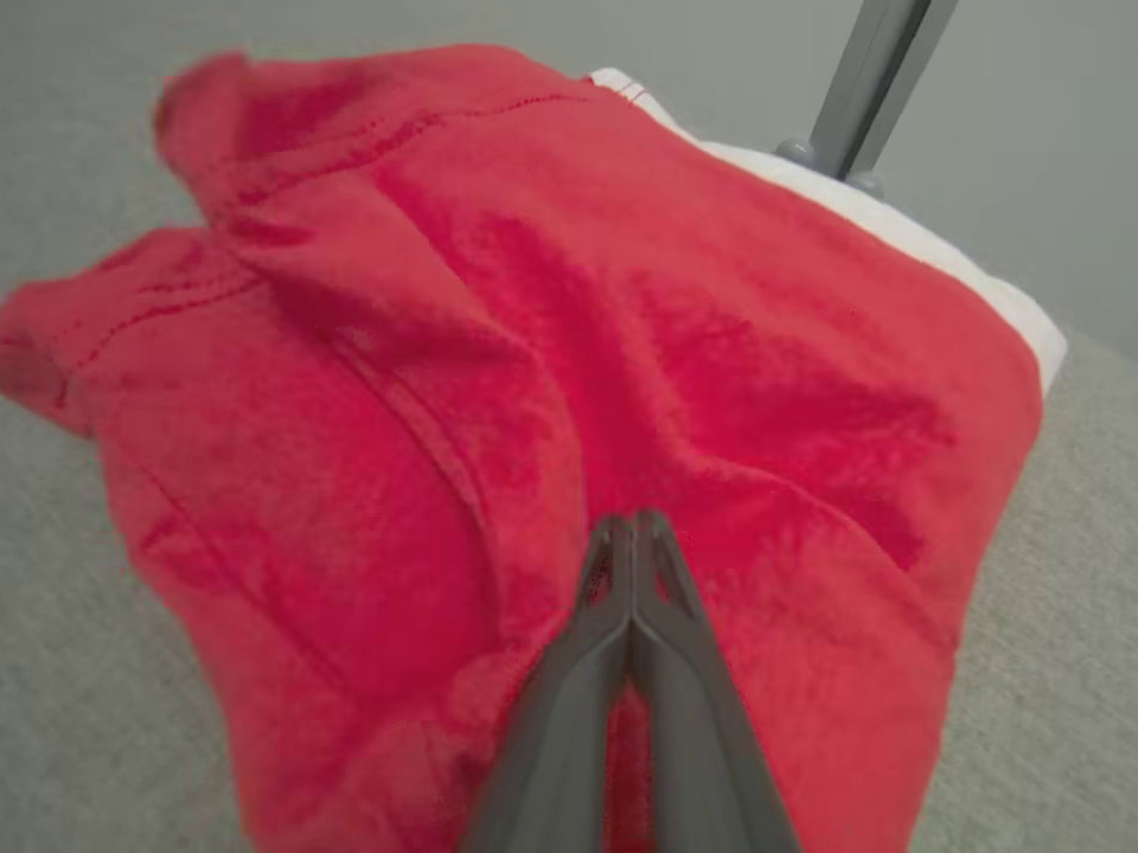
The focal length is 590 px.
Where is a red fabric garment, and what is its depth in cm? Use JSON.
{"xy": [500, 327], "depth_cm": 10.0}
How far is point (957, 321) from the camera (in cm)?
11.8
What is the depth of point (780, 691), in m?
0.09
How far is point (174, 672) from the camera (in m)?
0.09
